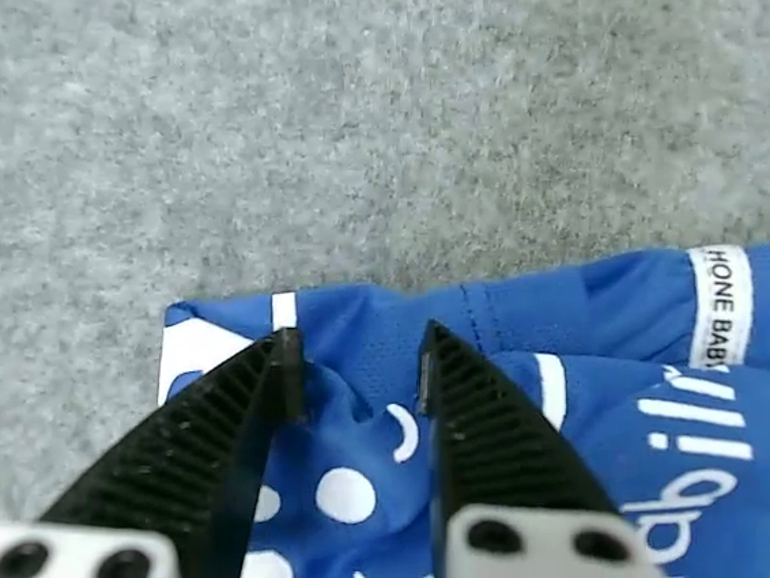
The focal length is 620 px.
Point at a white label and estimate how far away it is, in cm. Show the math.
Location: (724, 305)
Endpoints: (697, 306), (753, 306)
Size in pixels = 753 − 697 = 56 px
True size ≈ 1.1 cm
Depth = focal length × true size ÷ size in pixels = 620 × 1.1 ÷ 56 = 12.2 cm
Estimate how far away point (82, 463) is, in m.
0.133
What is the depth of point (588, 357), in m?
0.123
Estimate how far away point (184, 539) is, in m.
0.077
